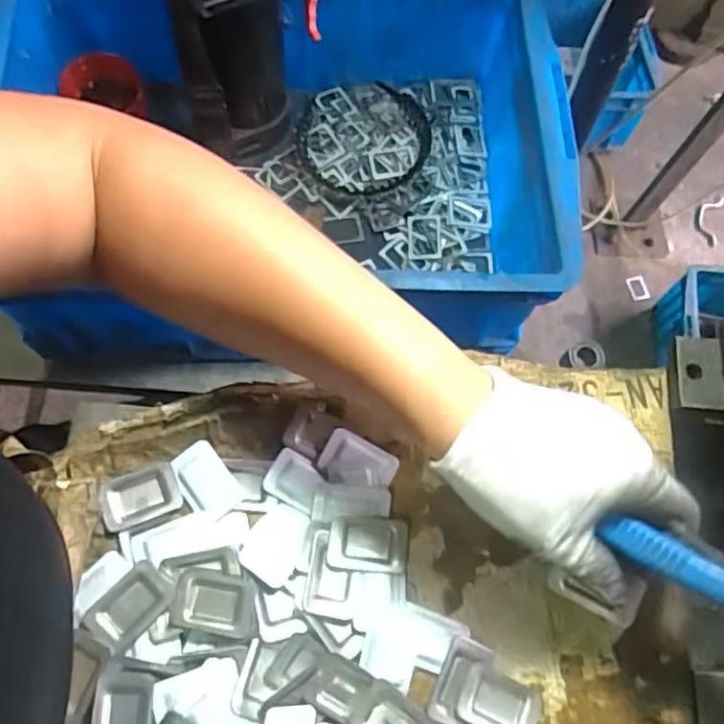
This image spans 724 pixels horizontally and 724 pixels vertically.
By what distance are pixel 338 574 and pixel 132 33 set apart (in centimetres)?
58.3

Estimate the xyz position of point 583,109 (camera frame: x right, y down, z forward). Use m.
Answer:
(0.243, -0.276, 0.712)

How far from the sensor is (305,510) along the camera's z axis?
342 mm

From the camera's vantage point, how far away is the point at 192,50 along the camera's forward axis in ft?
1.844

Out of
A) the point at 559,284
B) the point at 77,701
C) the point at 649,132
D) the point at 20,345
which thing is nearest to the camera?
the point at 77,701

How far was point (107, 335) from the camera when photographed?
1.910 feet

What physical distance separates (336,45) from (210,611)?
585mm

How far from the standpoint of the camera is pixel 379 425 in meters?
0.361

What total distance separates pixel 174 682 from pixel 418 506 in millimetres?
146

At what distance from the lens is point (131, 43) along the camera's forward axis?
65.9 centimetres

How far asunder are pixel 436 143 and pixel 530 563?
1.670ft

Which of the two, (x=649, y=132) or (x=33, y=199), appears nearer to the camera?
(x=33, y=199)

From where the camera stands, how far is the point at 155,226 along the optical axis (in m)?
0.287

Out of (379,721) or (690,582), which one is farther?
(379,721)

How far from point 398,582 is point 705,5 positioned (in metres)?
1.584

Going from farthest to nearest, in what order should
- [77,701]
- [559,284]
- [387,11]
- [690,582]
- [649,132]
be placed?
[649,132] → [387,11] → [559,284] → [77,701] → [690,582]

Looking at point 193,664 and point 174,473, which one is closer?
point 193,664

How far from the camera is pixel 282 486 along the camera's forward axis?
346mm

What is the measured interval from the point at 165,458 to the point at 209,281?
0.111 m

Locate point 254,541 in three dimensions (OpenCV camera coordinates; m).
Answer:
(-0.056, 0.093, 0.338)

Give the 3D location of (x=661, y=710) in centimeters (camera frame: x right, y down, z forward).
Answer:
(14.1, 16.4, 30.7)

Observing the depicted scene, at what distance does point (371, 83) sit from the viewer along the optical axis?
0.729 meters

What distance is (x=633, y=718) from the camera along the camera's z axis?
12.54 inches
